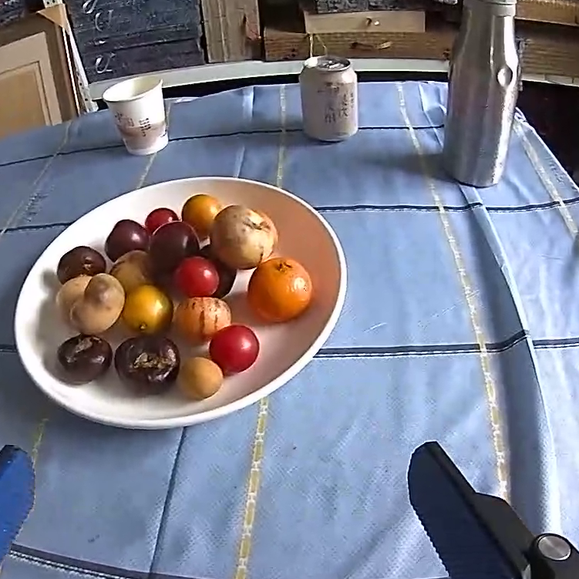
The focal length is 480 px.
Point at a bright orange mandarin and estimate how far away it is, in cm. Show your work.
Location: (281, 290)
Endpoints: (247, 289), (314, 289)
Size in pixels = 314 − 247 = 67 px
Physical size ≈ 4.6 cm
Distance = focal length × physical size / size in pixels = 480 × 4.6 / 67 = 33.0 cm
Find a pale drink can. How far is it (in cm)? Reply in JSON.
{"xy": [329, 99], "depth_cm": 46.9}
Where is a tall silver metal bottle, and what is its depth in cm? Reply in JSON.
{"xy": [479, 92], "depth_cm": 36.2}
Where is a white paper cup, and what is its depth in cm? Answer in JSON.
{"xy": [136, 115], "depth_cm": 51.2}
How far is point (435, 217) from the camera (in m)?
0.405
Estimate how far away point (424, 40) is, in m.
1.110
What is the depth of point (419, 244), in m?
0.385
